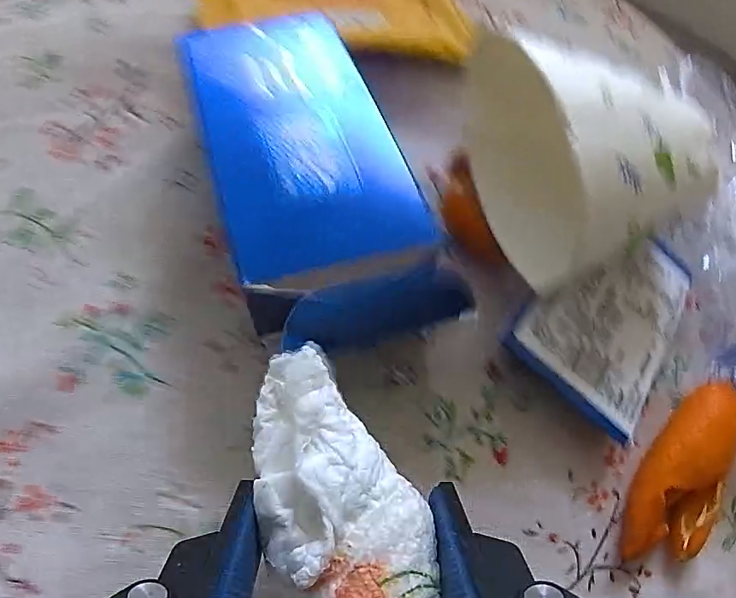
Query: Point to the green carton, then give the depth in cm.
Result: Not visible.
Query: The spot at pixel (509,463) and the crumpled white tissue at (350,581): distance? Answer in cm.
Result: 8.2 cm.
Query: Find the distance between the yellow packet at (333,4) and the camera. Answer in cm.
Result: 21.3 cm.
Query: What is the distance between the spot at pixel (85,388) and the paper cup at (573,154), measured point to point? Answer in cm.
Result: 15.3 cm.
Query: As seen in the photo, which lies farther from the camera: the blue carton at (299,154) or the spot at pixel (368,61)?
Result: The spot at pixel (368,61).
